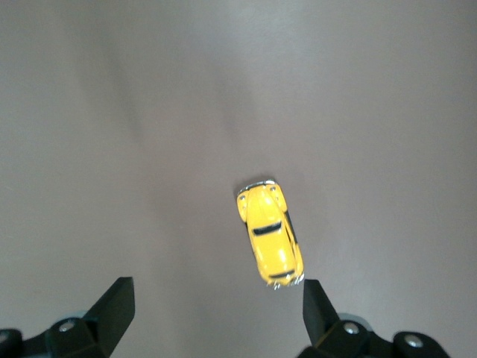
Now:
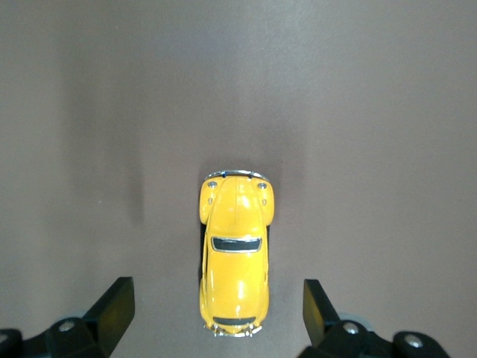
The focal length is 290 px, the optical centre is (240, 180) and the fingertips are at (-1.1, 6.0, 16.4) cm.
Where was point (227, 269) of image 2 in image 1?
[267, 245]
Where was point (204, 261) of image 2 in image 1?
[252, 245]
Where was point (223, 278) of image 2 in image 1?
[267, 251]
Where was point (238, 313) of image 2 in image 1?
[283, 269]
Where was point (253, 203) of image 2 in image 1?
[269, 201]
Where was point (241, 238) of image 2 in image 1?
[269, 224]
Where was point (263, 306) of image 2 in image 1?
[299, 261]
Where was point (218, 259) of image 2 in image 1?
[259, 241]
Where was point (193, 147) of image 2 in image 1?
[224, 177]
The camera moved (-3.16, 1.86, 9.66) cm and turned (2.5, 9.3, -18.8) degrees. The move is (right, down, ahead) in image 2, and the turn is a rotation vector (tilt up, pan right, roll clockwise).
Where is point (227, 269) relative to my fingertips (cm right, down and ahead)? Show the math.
Match in image 1: (267, 245)
Lens distortion: small
Without the rotation = (267, 245) rotated by (-2.5, -9.3, 18.8) degrees = (196, 256)
Shift in x = 196 - 227 = -31 px
Pixels from centre = 196 - 240 = -44 px
Depth = (focal length · move right - pixels from centre · move ahead) / shift = (290 · (-3.16) - (-44) · 9.66) / (-31) = (-916.4 - (-425.04)) / (-31) = -491.36 / (-31) = 15.9 cm
Right of the camera = (x - centre x) · depth / focal length = (227 - 240) · 15.9 / 290 = -0.7 cm
Down from the camera = (y - centre y) · depth / focal length = (269 - 180) · 15.9 / 290 = 4.9 cm
Offset = (right, down, depth) - fingertips = (-0.7, 4.9, 15.9) - (-1.1, 6.0, 16.4) = (0.4, -1.1, -0.5) cm
Would closing now pinch that exact spot? maybe
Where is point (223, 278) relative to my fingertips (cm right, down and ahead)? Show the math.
Match in image 1: (267, 251)
Lens distortion: small
Without the rotation = (267, 251) rotated by (-2.5, -9.3, 18.8) degrees = (194, 262)
Shift in x = 194 - 223 = -29 px
Pixels from centre = 194 - 240 = -46 px
Depth = (focal length · move right - pixels from centre · move ahead) / shift = (290 · (-3.16) - (-46) · 9.66) / (-29) = (-916.4 - (-444.36)) / (-29) = -472.04 / (-29) = 16.3 cm
Right of the camera = (x - centre x) · depth / focal length = (223 - 240) · 16.3 / 290 = -1.0 cm
Down from the camera = (y - centre y) · depth / focal length = (278 - 180) · 16.3 / 290 = 5.5 cm
Offset = (right, down, depth) - fingertips = (-1.0, 5.5, 16.3) - (-1.1, 6.0, 16.4) = (0.1, -0.5, -0.1) cm
Would closing now pinch that exact spot? yes
